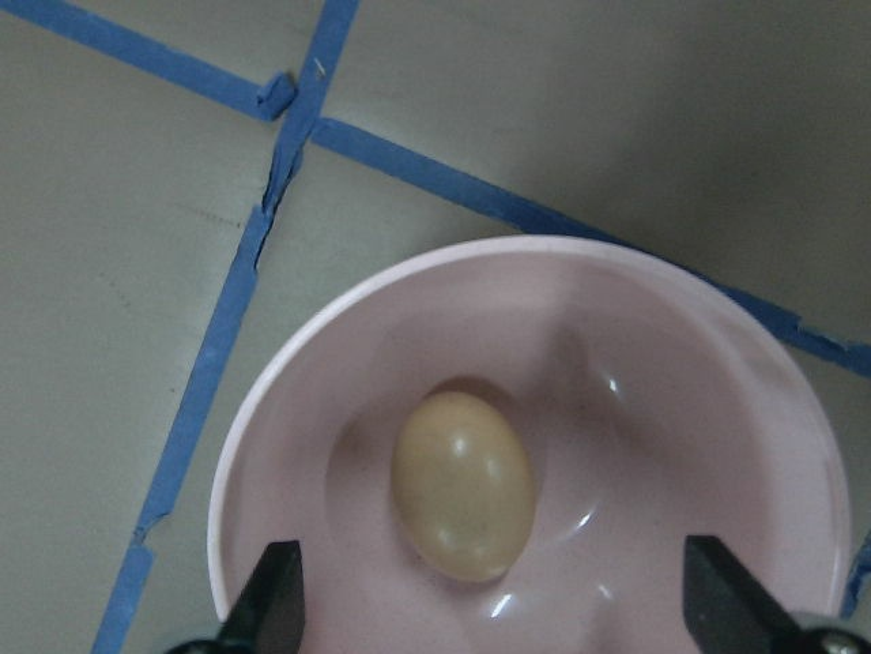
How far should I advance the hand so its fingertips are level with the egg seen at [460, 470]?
0.023 metres
